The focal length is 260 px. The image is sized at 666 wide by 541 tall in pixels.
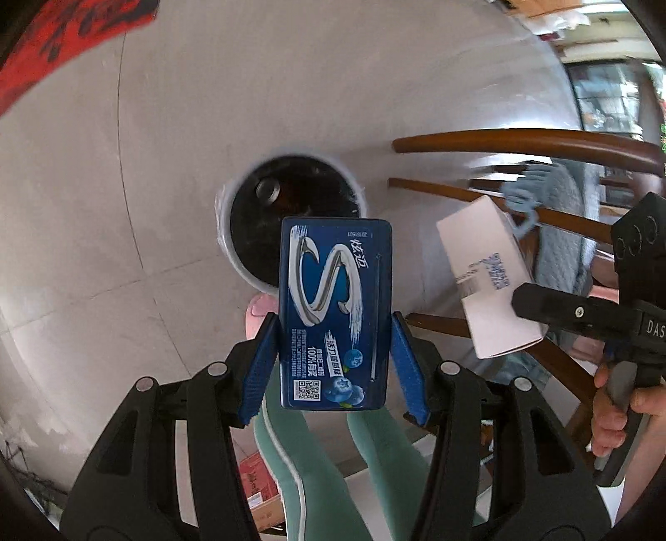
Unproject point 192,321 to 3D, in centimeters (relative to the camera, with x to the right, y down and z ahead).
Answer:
(-33.1, 14.1, 52.6)

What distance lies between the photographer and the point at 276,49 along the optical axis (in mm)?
469

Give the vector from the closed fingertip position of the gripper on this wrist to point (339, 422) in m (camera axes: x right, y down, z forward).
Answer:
(0.020, 0.535, 0.656)

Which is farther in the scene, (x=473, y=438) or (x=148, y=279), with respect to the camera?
(x=148, y=279)

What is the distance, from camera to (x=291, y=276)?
0.349 feet

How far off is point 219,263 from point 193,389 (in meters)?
0.514

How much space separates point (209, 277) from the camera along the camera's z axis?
526mm

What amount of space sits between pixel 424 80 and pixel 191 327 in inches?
38.65

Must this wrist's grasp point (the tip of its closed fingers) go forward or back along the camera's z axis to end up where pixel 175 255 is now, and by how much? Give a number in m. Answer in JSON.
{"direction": "forward", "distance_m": 0.355}

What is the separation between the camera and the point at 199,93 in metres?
0.429

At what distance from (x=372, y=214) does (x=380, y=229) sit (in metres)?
0.566

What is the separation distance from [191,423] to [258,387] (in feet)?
0.107

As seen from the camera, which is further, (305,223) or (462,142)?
(462,142)

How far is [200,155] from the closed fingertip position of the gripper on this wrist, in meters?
0.515

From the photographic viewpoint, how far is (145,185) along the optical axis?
427mm

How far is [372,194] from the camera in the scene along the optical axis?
0.651 meters

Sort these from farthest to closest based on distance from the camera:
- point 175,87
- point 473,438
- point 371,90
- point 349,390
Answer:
point 371,90 → point 175,87 → point 349,390 → point 473,438

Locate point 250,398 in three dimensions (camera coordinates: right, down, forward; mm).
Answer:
(-27, 45, 72)

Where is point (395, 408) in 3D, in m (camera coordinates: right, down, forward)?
(0.248, 0.596, 0.899)

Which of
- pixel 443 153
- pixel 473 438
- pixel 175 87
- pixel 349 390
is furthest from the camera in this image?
pixel 443 153

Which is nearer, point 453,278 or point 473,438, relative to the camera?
point 473,438

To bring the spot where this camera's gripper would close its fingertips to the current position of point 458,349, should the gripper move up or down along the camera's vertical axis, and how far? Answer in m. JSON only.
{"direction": "down", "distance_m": 0.334}

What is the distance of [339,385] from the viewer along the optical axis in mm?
103

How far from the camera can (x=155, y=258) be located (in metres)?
0.466

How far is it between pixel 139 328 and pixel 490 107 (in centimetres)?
142.3

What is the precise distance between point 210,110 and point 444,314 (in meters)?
0.951

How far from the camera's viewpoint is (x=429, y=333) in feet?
2.779
